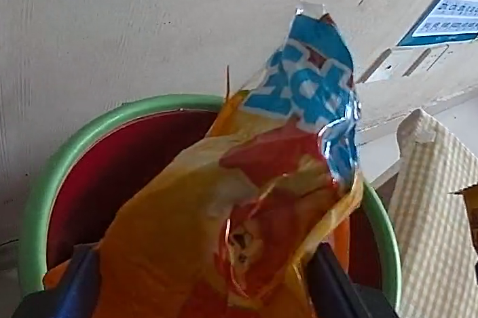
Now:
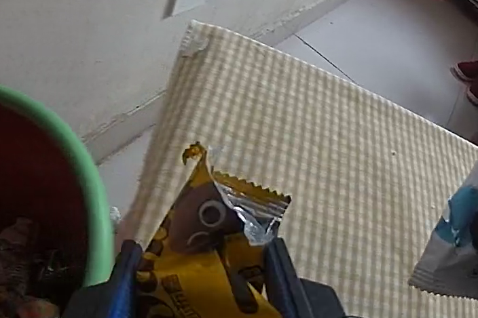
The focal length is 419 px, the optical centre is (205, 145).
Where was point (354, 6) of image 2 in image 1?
[475, 106]
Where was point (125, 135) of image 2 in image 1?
hidden
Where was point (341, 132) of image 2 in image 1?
out of view
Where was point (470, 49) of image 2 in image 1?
out of view
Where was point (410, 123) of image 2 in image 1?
out of view
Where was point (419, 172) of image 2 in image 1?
out of view
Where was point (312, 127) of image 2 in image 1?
out of view
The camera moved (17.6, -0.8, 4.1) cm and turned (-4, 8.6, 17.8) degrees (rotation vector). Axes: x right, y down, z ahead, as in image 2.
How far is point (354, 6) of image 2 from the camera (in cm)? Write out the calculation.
Same point in image 1: (475, 106)
Lens distortion: too large to triangulate
Estimated depth ≈ 156.3 cm
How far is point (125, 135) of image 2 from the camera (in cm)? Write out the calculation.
Same point in image 1: hidden, so can't triangulate
Estimated depth ≈ 84.3 cm
